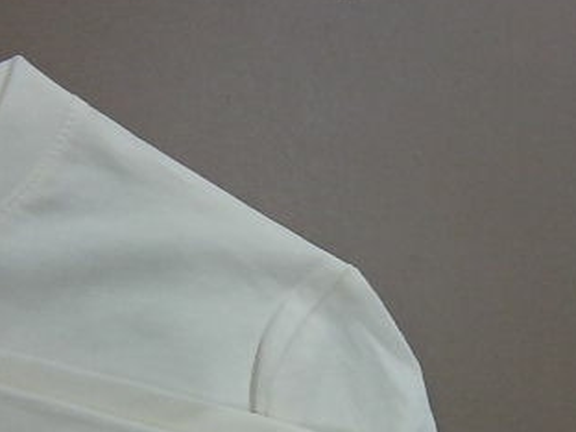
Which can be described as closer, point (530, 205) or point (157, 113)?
point (157, 113)

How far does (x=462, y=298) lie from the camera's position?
1.148ft

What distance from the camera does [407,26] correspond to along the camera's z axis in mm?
402

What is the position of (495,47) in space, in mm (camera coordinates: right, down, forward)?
(101, -82, 420)

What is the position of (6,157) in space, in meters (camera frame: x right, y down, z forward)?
(-0.093, -0.019, 0.299)

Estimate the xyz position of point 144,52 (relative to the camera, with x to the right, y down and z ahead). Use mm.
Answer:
(-54, -61, 341)

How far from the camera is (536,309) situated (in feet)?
1.189

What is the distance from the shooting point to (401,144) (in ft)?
1.219

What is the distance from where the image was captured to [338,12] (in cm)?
38.9

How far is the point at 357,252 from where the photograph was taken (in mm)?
340

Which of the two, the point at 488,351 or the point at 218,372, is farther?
the point at 488,351

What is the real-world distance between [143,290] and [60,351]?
0.115 ft

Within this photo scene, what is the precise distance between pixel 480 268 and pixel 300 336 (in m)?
0.095

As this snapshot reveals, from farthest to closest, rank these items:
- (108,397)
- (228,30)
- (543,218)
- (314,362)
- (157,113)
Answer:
(543,218) → (228,30) → (157,113) → (314,362) → (108,397)

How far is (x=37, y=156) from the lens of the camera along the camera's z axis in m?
0.303

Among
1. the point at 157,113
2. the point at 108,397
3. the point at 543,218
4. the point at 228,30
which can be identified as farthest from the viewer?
the point at 543,218

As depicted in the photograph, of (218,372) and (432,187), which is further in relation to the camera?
(432,187)

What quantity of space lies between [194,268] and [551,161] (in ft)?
0.622

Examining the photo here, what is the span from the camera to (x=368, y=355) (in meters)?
0.313

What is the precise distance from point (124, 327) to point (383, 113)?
152mm

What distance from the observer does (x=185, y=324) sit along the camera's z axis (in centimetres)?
29.8

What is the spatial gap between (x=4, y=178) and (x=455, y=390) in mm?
181

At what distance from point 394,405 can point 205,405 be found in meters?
0.069
